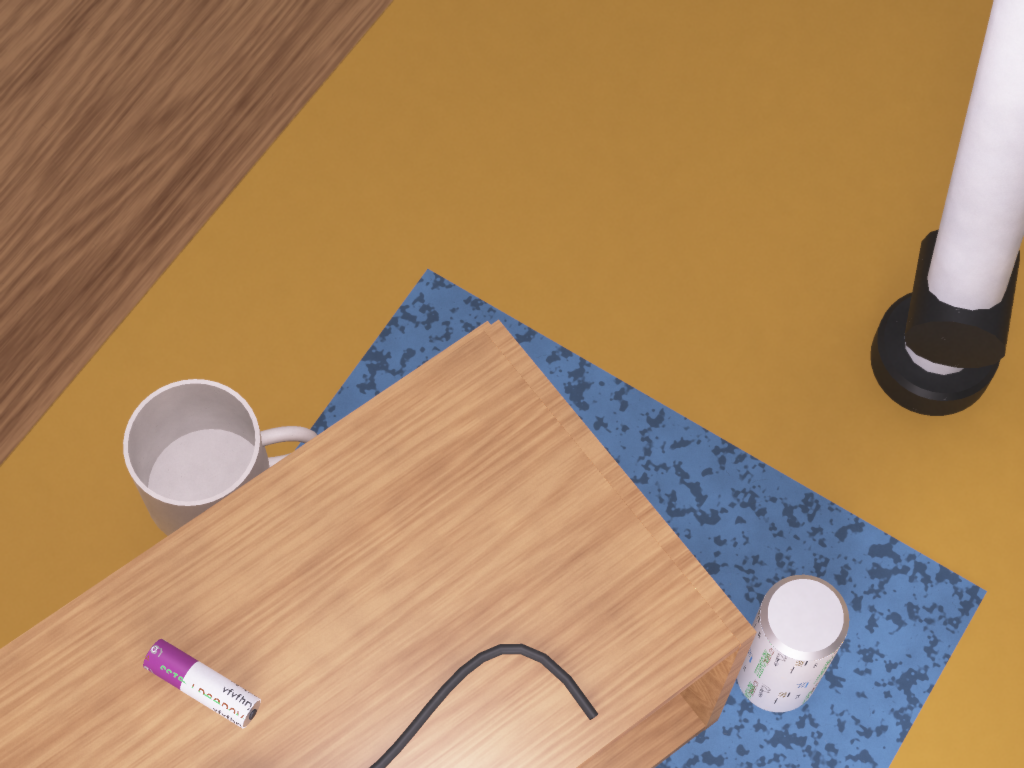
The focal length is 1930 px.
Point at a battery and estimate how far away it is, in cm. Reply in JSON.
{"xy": [202, 683], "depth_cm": 103.6}
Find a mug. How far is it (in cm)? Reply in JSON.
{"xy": [196, 449], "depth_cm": 132.4}
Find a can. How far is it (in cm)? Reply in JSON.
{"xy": [793, 642], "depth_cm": 113.9}
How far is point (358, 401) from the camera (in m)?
1.343
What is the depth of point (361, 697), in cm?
105.2
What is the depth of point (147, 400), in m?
1.252
